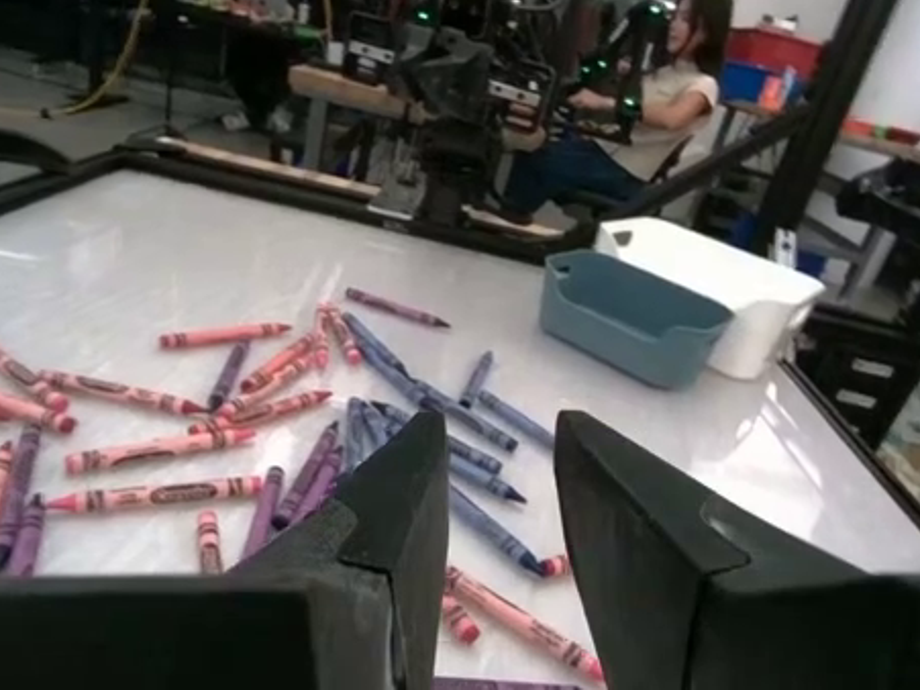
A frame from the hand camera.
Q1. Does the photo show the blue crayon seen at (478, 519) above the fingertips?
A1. no

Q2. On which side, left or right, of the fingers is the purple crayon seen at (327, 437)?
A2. left

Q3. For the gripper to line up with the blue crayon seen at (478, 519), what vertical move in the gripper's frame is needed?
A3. down 0.154 meters

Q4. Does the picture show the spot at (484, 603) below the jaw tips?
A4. yes

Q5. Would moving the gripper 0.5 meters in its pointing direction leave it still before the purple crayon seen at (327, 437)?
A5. no

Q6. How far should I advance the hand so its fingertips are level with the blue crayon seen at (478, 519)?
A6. ~0.188 meters

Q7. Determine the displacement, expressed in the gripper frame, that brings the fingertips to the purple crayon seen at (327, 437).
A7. left 0.074 meters, down 0.129 meters, forward 0.227 meters

